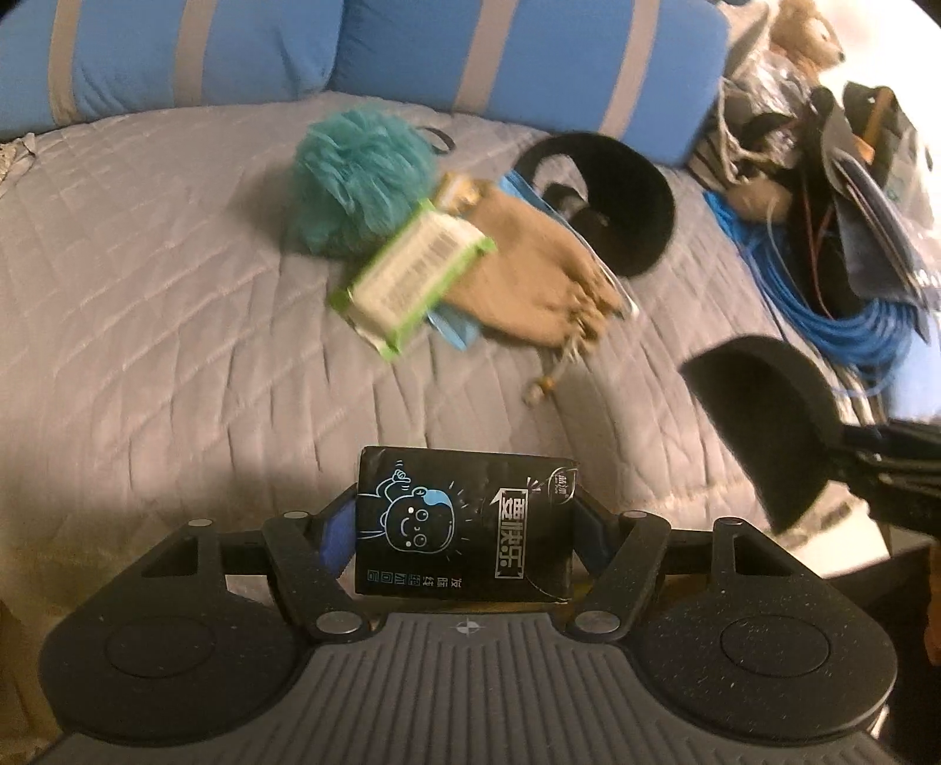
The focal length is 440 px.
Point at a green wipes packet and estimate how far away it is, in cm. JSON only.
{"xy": [390, 296], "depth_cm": 27.8}
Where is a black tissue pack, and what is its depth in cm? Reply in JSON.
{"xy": [446, 524], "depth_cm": 13.1}
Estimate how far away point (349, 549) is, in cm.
12.3
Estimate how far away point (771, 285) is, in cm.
52.1
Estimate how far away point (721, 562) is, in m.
0.07
